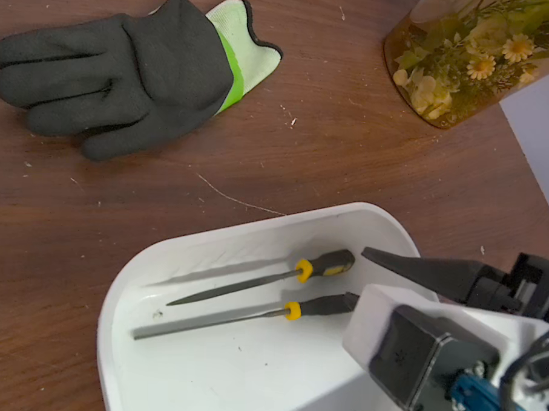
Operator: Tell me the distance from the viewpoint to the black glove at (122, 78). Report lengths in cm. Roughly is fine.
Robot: Its depth is about 29 cm.
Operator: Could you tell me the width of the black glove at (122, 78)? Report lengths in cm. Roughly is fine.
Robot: Somewhere near 10 cm.
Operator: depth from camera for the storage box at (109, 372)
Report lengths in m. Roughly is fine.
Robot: The camera is 0.18 m from the storage box at (109, 372).
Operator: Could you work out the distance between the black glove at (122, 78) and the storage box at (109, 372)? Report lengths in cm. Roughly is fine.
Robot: They're about 20 cm apart.
